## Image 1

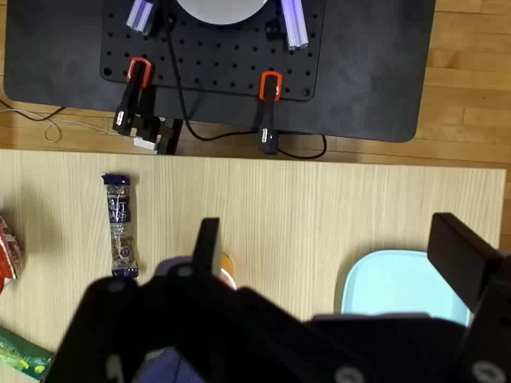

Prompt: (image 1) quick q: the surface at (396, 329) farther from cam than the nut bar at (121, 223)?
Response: no

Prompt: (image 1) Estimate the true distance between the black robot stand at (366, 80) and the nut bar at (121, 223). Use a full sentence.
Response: Measured in 3D, the distance from the black robot stand at (366, 80) to the nut bar at (121, 223) is 41.7 centimeters.

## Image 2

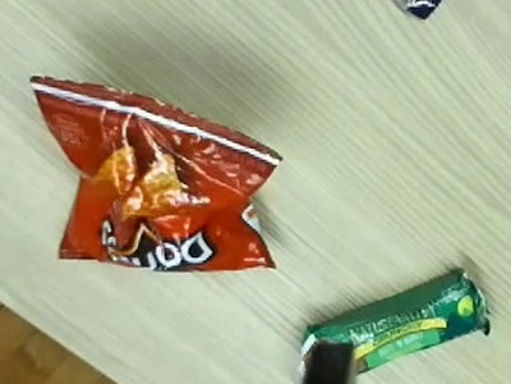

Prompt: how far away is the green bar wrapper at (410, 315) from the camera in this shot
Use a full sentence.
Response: The green bar wrapper at (410, 315) has a depth from the camera of 60.7 centimeters.

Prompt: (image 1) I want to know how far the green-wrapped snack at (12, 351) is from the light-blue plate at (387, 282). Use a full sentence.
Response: The straight-line distance between the green-wrapped snack at (12, 351) and the light-blue plate at (387, 282) is 59.9 centimeters.

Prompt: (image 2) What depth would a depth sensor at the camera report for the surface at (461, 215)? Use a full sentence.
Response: The surface at (461, 215) is at a depth of 61.4 centimeters.

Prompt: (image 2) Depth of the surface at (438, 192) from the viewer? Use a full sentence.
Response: The distance from the camera to the surface at (438, 192) is 61.0 centimeters.

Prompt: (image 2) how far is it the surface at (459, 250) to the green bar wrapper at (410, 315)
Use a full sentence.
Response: The green bar wrapper at (410, 315) lies at a distance from the surface at (459, 250) of about 5.7 centimeters.

